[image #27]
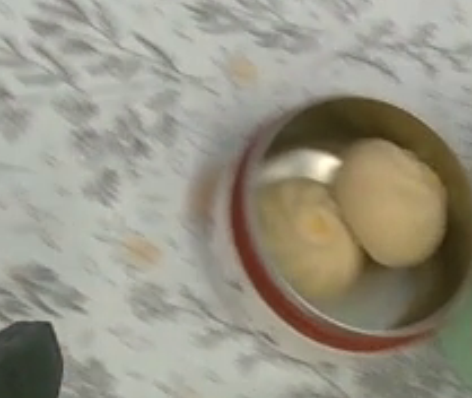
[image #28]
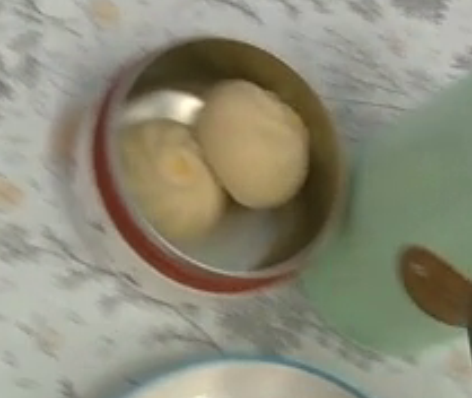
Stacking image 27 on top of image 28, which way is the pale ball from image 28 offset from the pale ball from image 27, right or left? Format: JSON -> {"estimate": "left"}
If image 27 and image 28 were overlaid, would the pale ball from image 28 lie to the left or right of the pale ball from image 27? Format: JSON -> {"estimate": "left"}
